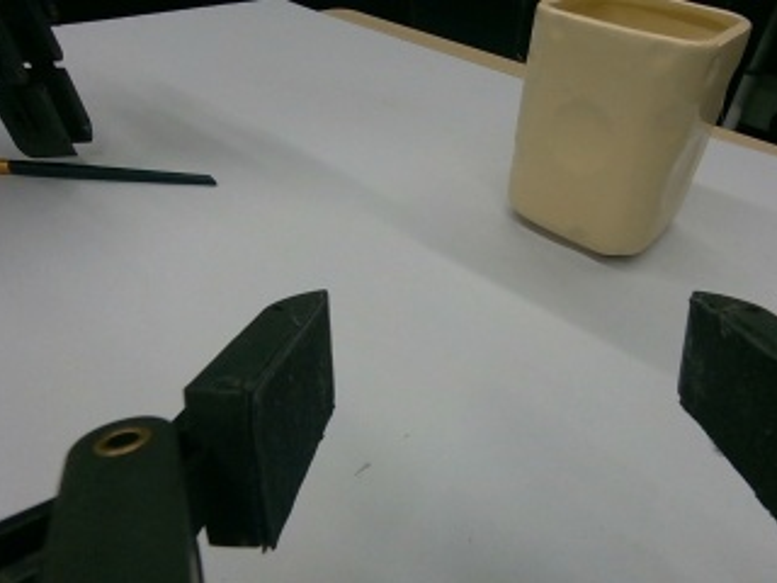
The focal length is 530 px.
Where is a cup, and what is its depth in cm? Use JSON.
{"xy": [634, 59], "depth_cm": 21.3}
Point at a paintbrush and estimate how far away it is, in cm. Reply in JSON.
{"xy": [112, 176], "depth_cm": 29.5}
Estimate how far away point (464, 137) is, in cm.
38.0
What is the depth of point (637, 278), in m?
0.269
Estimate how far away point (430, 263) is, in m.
0.264
